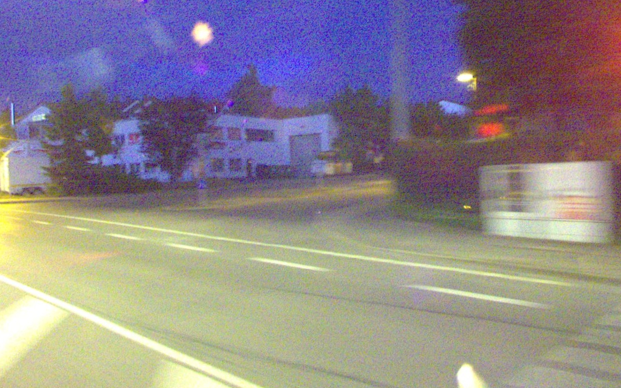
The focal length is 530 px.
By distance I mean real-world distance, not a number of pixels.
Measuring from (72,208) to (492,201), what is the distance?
21129 mm

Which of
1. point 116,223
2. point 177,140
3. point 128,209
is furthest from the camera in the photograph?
point 177,140

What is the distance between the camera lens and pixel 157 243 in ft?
40.0

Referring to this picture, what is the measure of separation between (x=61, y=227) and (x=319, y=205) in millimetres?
10131

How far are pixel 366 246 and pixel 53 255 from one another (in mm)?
6351

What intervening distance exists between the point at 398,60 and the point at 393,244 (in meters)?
6.77

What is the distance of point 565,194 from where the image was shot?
33.7 feet

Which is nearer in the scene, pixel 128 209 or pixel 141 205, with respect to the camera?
pixel 128 209

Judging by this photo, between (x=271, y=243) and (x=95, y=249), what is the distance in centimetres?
378

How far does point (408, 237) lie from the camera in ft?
38.5

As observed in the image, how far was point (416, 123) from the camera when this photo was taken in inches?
2878

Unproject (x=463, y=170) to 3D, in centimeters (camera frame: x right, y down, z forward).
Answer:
(366, -56, 1301)

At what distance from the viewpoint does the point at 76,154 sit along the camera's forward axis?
32053mm

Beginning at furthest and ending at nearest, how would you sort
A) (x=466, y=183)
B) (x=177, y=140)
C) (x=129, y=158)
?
(x=129, y=158) → (x=177, y=140) → (x=466, y=183)

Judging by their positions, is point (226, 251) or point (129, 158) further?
point (129, 158)

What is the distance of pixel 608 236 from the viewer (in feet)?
32.7

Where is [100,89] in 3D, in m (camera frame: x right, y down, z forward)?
(-13.53, -6.60, 33.67)

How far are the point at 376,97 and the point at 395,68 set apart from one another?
1661 inches

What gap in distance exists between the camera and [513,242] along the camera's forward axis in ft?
34.0

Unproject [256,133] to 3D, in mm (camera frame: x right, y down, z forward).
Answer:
(-5965, -6401, 57690)

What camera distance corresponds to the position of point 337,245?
11.6 metres

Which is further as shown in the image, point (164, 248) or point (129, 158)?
point (129, 158)

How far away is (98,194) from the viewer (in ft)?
109
